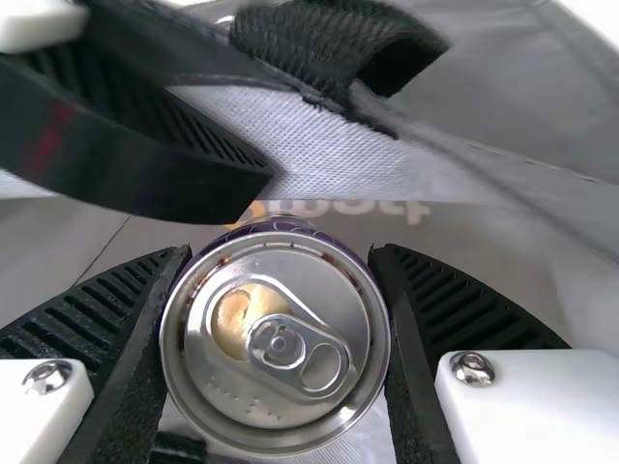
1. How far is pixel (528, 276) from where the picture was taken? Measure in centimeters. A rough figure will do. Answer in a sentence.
The distance between the lens and pixel (528, 276) is 29 cm.
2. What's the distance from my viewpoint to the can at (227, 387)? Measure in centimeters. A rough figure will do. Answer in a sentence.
The distance from the camera to the can at (227, 387) is 9 cm.
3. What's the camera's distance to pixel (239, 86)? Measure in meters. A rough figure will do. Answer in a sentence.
In this image, the depth of pixel (239, 86) is roughly 0.11 m.
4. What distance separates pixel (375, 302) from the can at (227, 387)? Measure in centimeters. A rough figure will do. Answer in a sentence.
Measured point to point, pixel (375, 302) and the can at (227, 387) are 4 cm apart.
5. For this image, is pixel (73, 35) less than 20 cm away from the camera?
yes
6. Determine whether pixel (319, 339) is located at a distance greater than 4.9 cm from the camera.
yes
